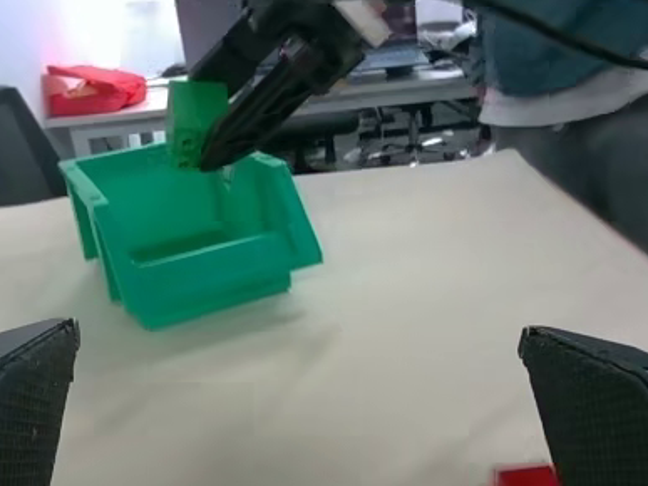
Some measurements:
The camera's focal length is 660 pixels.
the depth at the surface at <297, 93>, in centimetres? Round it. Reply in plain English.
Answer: Its depth is about 35 centimeters.
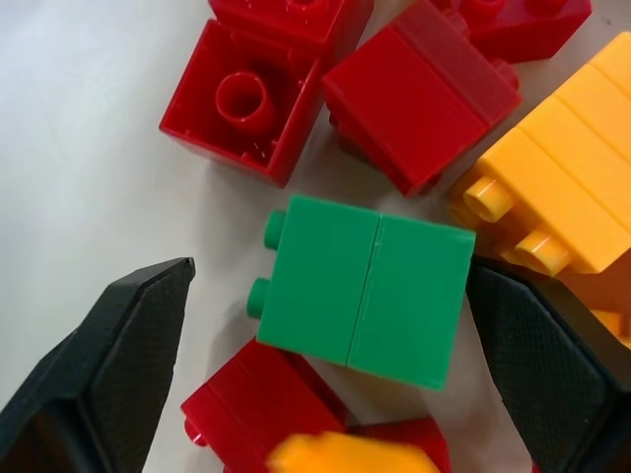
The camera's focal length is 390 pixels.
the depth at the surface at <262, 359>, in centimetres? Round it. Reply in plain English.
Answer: Its depth is about 9 centimeters.
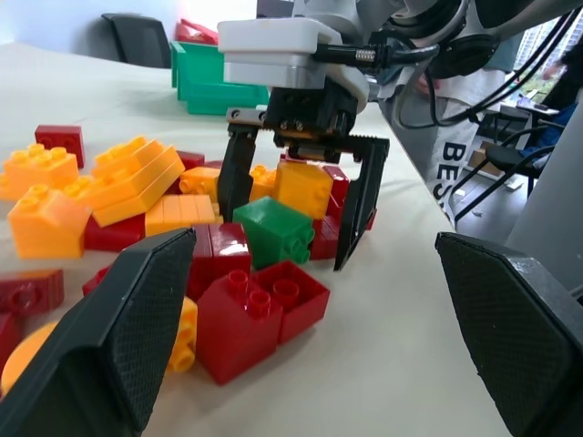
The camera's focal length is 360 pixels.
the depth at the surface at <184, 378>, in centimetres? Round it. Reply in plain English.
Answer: Its depth is about 15 centimeters.
